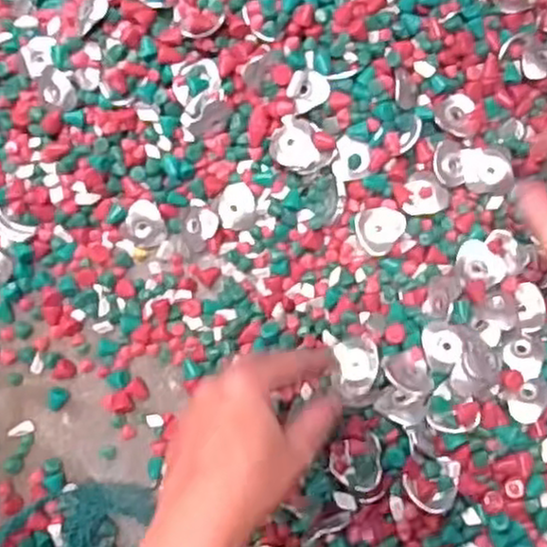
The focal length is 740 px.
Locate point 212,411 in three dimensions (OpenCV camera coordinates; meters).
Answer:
(-0.031, 0.072, 0.404)

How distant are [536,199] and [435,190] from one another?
10.4 cm

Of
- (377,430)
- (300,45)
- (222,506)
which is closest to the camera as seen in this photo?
(222,506)

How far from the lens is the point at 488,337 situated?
50.2 centimetres

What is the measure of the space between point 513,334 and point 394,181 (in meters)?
0.141

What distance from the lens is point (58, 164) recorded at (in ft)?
1.932

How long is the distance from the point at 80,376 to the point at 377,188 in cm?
26.5

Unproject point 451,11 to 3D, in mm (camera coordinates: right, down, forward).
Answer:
(136, -200, 542)

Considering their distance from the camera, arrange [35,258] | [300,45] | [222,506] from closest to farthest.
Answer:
[222,506] → [300,45] → [35,258]

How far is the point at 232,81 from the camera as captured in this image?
1.825ft

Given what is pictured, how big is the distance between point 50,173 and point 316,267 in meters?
0.215

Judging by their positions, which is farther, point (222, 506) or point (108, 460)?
point (108, 460)

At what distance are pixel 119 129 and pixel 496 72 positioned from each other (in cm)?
29.0

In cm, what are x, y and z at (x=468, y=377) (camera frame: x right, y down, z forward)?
(13.0, 6.9, 48.4)

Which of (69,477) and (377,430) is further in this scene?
(69,477)

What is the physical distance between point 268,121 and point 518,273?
21.6 centimetres

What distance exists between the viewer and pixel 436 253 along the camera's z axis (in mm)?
538

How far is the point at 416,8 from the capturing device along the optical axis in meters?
0.544

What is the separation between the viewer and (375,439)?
491mm

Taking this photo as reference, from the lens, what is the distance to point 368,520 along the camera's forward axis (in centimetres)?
50.3

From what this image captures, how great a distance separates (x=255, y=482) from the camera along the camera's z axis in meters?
0.380

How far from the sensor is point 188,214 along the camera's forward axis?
0.590 m
